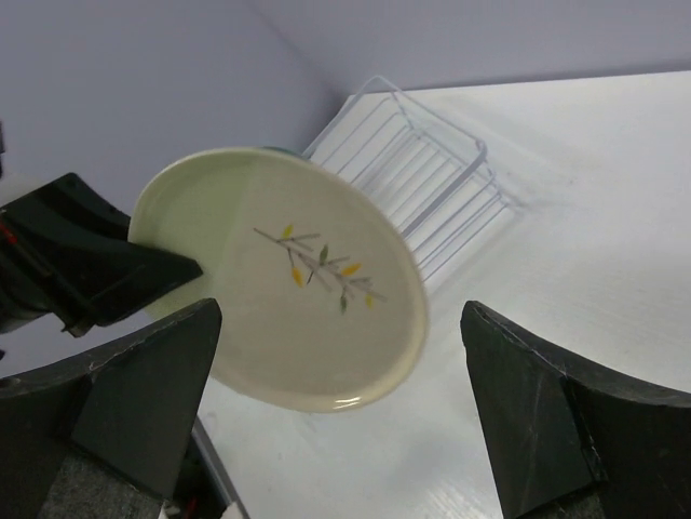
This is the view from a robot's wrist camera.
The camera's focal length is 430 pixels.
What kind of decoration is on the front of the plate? It shows a thin brownish-grey branch with yellow and green leaves.
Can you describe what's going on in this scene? A black gripper on the left is holding an oval-looking cream and pale green plate above a white surface. Behind it sits a pale wire rack, with a plain greyish-lavender wall in the background. Two more dark gripper fingers reach in from the bottom corners of the view.
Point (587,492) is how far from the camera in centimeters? Depth: 7.0 centimeters.
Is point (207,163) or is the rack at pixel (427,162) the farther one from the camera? The rack at pixel (427,162) is farther.
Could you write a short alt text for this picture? A black gripper holds a decorated plate near a wire rack on a white surface.
